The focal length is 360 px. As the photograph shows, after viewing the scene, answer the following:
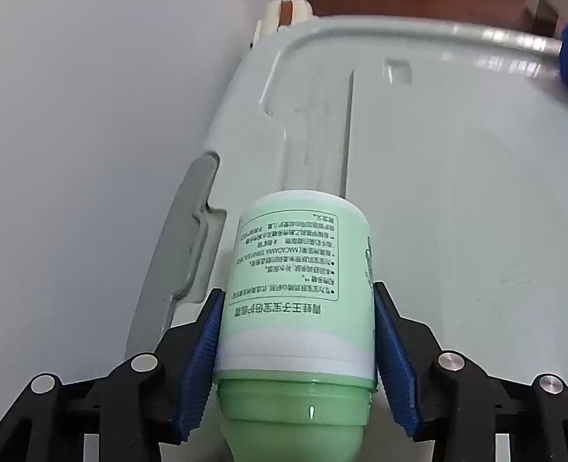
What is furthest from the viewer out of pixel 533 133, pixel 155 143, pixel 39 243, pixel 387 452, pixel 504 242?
pixel 155 143

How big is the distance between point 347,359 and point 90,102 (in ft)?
1.043

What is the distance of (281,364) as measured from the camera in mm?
85

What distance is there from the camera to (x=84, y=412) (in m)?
0.066

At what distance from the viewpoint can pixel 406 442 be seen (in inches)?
4.21

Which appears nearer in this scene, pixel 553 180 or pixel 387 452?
pixel 387 452

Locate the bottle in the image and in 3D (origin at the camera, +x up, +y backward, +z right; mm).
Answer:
(296, 326), at (-25, -90, 3)

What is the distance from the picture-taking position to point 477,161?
169 millimetres

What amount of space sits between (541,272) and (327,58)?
196 mm

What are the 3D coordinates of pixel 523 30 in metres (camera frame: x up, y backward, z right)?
(0.735, -0.932, 0.883)

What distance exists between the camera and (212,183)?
173 mm

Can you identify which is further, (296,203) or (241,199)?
(241,199)

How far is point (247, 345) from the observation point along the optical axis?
0.296ft

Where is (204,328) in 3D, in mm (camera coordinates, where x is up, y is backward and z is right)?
(-27, -95, -22)

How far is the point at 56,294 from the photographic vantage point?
0.868 feet

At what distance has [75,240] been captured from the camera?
0.288 m

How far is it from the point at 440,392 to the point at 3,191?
28.3 cm

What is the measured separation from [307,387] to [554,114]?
0.773ft
